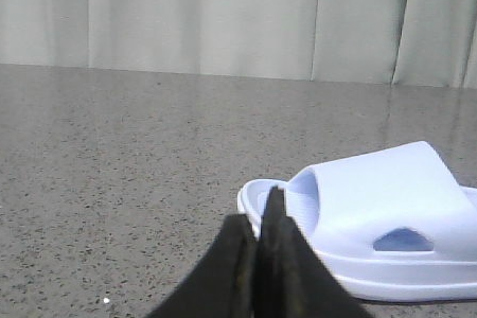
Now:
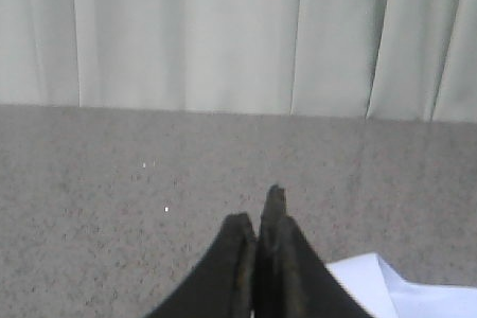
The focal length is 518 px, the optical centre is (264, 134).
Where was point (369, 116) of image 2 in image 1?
[395, 82]
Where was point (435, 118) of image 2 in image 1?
[466, 85]
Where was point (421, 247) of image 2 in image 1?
[467, 179]
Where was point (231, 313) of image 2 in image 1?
on the gripper
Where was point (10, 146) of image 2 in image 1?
[13, 95]
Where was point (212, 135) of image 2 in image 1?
[229, 94]
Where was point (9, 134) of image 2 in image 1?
[13, 87]
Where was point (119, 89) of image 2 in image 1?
[131, 52]
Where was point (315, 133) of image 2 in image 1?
[338, 96]
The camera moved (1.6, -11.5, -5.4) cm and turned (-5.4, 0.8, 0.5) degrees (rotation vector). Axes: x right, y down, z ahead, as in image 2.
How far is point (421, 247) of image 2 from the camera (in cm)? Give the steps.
In image 1: (467, 179)
Lens distortion: small
Corrected for the turn = (467, 179) rotated by (5.4, -0.8, -0.5) degrees = (458, 128)
Shift in y = 128 − 247 = -119 px
Pixels from centre = 128 − 134 = -6 px
Depth = (focal length × move down − pixels from centre × move ahead) / shift = (518 × (-11.5) − (-6) × (-5.4)) / (-119) = (-5957 − 32.4) / (-119) = -5989.4 / (-119) = 50.3 cm
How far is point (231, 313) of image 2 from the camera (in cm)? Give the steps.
In image 1: it moves with the camera, so can't triangulate
Depth ≈ 7.7 cm
